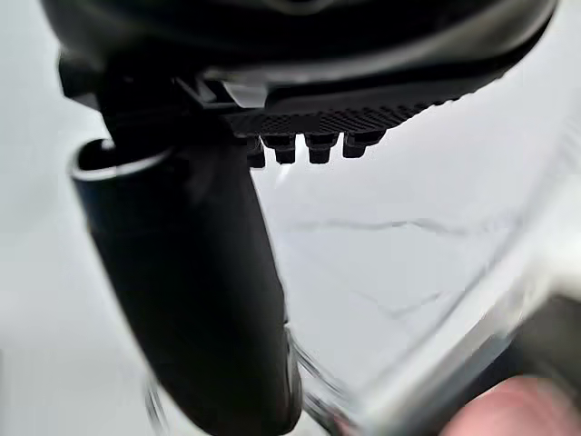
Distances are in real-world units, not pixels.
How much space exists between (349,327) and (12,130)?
0.91 meters

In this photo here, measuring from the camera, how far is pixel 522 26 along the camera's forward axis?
46mm

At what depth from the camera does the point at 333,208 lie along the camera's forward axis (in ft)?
1.73

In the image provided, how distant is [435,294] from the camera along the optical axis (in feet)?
1.54

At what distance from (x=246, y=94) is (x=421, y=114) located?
52.1 cm

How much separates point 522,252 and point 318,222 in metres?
0.33

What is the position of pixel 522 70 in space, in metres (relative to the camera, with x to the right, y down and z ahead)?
(0.378, -0.253, 0.450)

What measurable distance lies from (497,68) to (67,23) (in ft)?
0.25

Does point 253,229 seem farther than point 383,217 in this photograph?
No

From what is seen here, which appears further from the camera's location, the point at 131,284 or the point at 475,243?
the point at 475,243

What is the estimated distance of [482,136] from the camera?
461mm

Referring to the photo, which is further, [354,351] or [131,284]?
[354,351]

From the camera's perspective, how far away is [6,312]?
0.67 meters

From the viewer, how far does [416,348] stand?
0.47 metres

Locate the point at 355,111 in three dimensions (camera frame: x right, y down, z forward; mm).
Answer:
(14, -27, 66)

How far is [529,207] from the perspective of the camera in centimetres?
43.6

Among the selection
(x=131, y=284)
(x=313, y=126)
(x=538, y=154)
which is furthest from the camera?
(x=538, y=154)

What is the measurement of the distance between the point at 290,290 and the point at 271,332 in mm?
484

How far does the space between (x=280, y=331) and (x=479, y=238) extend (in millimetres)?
489

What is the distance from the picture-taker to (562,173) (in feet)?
1.40

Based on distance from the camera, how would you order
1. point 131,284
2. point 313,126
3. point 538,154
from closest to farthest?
point 131,284 < point 313,126 < point 538,154

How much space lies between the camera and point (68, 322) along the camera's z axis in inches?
24.57

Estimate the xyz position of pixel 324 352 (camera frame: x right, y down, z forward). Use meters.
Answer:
(0.055, 0.247, 0.520)
